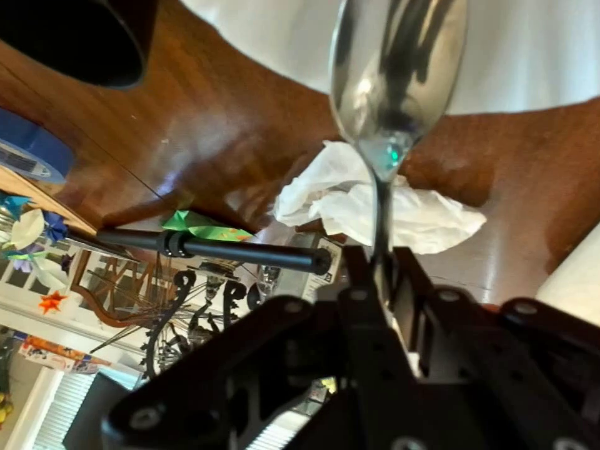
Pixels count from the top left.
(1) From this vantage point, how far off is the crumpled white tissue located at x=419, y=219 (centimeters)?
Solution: 30.1cm from the camera.
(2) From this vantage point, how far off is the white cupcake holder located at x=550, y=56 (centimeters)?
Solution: 17.2cm from the camera.
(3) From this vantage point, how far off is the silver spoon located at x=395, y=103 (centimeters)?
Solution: 13.9cm from the camera.
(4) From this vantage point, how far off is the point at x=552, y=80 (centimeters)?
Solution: 18.3cm from the camera.
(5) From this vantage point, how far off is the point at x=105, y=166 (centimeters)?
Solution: 46.6cm from the camera.
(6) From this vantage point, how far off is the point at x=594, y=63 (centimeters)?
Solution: 16.9cm from the camera.
